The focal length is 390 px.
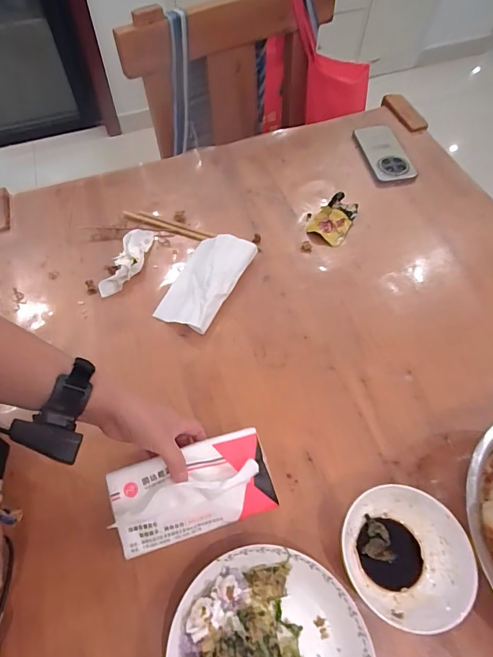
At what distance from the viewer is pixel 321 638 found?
42.5 centimetres

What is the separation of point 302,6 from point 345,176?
420 millimetres

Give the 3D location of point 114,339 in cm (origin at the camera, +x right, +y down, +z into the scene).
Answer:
(-20.2, 1.6, 58.0)

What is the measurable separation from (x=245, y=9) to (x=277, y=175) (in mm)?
379

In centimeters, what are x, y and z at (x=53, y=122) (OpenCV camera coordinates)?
(-92.8, -98.8, 178.5)

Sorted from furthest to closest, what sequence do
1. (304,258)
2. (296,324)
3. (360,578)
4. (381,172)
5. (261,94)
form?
(261,94), (381,172), (304,258), (296,324), (360,578)

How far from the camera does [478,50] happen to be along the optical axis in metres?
2.194

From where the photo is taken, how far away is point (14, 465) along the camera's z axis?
484mm

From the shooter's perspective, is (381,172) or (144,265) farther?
(381,172)

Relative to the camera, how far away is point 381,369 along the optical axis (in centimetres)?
58.1

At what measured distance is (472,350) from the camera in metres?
0.603

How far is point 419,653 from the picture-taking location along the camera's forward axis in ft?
1.424

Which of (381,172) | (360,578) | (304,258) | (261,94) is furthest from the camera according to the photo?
(261,94)

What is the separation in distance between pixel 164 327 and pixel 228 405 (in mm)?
158

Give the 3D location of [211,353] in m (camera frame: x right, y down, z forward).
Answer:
(-0.056, 0.035, 0.585)

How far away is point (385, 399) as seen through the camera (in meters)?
0.560

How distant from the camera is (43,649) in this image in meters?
0.410

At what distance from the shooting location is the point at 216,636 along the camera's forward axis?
417mm

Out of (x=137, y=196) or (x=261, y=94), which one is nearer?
(x=137, y=196)

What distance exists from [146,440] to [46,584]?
0.727 feet

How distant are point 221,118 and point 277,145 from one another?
30.6 cm

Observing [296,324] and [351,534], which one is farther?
[296,324]

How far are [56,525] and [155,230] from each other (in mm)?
474
